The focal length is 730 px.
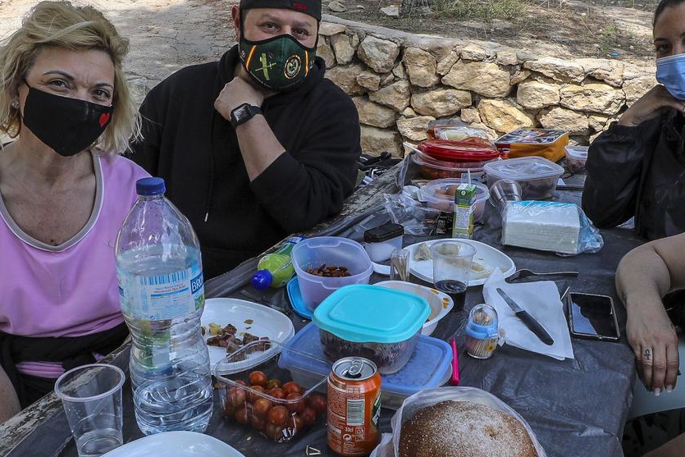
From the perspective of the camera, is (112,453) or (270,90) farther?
(270,90)

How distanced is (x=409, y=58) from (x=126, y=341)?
16.9 feet

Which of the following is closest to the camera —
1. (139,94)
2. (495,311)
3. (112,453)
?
(112,453)

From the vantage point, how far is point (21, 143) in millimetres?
2406

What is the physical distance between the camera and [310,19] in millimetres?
2861

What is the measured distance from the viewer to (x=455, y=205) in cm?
275

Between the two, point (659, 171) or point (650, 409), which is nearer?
point (650, 409)

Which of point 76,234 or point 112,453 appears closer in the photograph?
point 112,453

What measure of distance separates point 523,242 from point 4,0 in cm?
979

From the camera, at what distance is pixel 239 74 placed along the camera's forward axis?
9.55ft

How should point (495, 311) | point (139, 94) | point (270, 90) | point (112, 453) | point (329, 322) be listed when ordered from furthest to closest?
1. point (139, 94)
2. point (270, 90)
3. point (495, 311)
4. point (329, 322)
5. point (112, 453)

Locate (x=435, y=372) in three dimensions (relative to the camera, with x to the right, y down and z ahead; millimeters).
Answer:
(232, 362, 1786)

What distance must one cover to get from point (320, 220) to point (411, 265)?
23.5 inches

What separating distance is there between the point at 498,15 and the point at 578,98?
251cm

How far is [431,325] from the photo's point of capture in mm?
1966

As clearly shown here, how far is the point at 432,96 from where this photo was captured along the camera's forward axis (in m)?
6.70

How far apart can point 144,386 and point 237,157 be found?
145 cm

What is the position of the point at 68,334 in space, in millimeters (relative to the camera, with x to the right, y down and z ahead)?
(-898, 355, 2395)

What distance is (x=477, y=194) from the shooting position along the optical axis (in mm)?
2967

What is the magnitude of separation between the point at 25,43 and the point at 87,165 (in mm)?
411

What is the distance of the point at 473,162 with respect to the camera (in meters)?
3.49

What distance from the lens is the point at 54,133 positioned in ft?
7.46

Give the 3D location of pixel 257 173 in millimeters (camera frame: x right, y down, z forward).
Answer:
(-318, -197, 2766)
